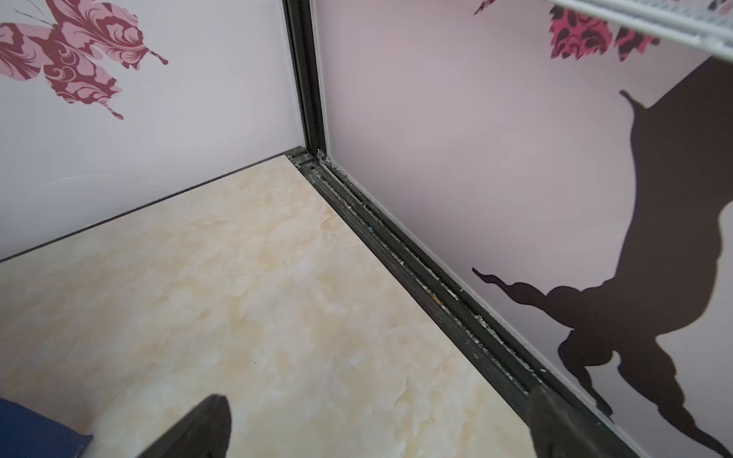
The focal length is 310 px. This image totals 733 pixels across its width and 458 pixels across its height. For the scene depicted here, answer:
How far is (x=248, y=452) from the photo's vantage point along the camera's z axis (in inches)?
10.29

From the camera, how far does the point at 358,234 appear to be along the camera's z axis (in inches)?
17.70

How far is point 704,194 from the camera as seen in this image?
0.589 feet

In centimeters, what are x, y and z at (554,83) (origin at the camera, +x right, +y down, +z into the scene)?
(14.1, -10.2, 22.7)

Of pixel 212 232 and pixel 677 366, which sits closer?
pixel 677 366

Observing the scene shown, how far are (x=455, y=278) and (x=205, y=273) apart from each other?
1.069 ft

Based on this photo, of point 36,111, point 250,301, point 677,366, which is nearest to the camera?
point 677,366

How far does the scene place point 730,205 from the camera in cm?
17.2

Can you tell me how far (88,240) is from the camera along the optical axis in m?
0.43

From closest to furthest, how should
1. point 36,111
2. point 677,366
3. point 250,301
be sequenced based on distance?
point 677,366
point 250,301
point 36,111

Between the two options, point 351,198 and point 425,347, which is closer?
point 425,347

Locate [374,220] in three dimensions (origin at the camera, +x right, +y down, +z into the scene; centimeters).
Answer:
(1.3, -1.3, 48.9)

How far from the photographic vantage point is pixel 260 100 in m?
0.52

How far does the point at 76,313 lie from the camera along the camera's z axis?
0.35 m

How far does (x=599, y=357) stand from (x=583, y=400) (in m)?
0.07

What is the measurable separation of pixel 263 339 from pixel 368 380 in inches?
4.66

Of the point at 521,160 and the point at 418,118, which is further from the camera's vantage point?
the point at 418,118

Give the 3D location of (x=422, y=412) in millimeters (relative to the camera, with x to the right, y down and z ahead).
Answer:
(52, 157, 278)

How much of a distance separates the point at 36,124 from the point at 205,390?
37.0 centimetres

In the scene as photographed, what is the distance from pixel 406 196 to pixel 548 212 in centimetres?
21.2

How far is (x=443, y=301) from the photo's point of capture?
1.252 ft

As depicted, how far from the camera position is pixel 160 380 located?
0.30 metres

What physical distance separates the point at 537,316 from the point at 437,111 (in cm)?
23.6
